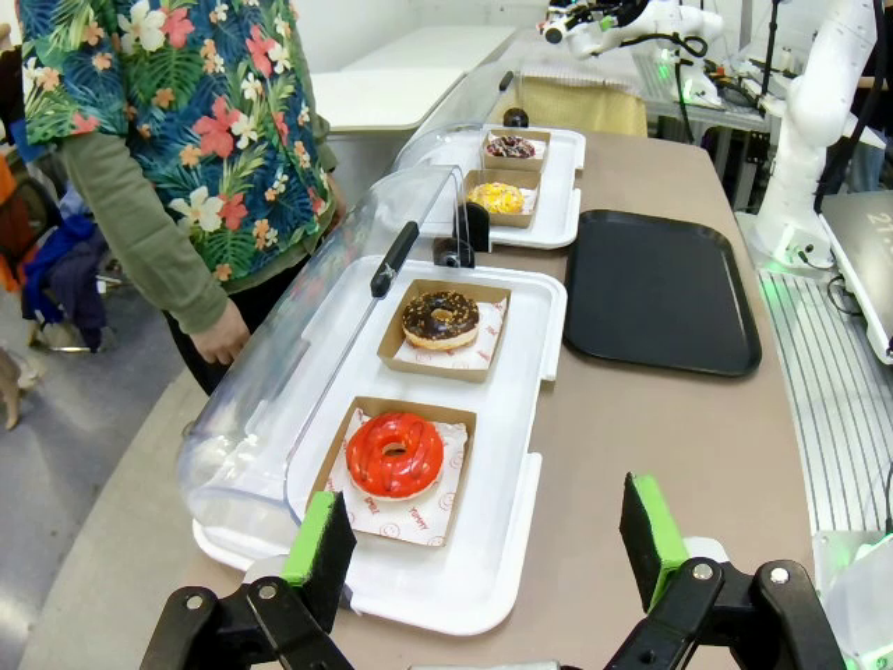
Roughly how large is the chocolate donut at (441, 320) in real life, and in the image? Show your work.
True span ≈ 9.1 cm
Edge pixels: (402, 321), (479, 321)
Span in pixels = 479 - 402 = 77 px
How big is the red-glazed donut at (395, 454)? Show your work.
True span ≈ 9.1 cm
Edge pixels: (346, 456), (443, 456)
Span in pixels = 443 - 346 = 97 px
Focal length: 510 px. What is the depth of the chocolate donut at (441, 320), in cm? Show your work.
Depth = focal length × true span / span in pixels = 510 × 9.1 / 77 = 60.3 cm
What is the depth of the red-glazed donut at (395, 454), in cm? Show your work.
Depth = focal length × true span / span in pixels = 510 × 9.1 / 97 = 47.8 cm
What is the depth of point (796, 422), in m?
0.64
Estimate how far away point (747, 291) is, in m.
0.65
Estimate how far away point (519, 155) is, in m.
0.92
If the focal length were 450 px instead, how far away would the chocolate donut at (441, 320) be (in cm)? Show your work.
Depth = focal length × true span / span in pixels = 450 × 9.1 / 77 = 53.2 cm
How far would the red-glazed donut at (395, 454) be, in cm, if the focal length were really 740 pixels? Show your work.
Depth = focal length × true span / span in pixels = 740 × 9.1 / 97 = 69.4 cm
